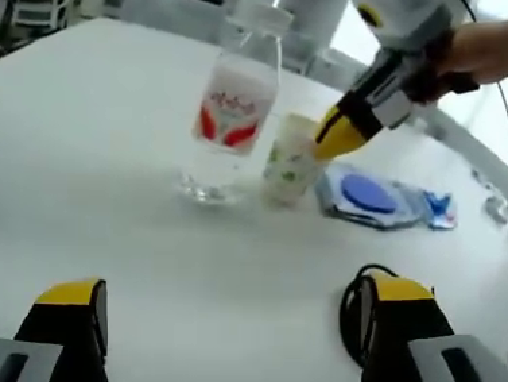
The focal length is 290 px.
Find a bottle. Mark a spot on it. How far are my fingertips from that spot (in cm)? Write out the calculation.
Where the fingertips would meet: pixel (219, 270), depth ~ 12.4 cm
Bottle: pixel (240, 93), depth ~ 20.5 cm
Forward = object depth - fingertip depth = 20.5 - 12.4 = 8.1 cm
Right of the fingertips ~ 1.4 cm
Down from the fingertips ~ -9.9 cm
Straight-line distance = sqrt(forward**2 + right**2 + down**2) = sqrt(8.1**2 + 1.4**2 + (-9.9)**2) = 12.9 cm
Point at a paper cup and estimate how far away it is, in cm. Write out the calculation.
Location: (294, 170)
Opposite edges: (270, 153), (322, 170)
Span in the image = sqrt((322 - 270)**2 + (170 - 153)**2) = 55 px
Physical span ~ 5.6 cm
Depth = focal length * physical span / span in the image = 290 * 5.6 / 55 = 29.5 cm
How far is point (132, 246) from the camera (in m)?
0.192
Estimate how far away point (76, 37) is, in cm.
59.3
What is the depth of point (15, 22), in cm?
196.0
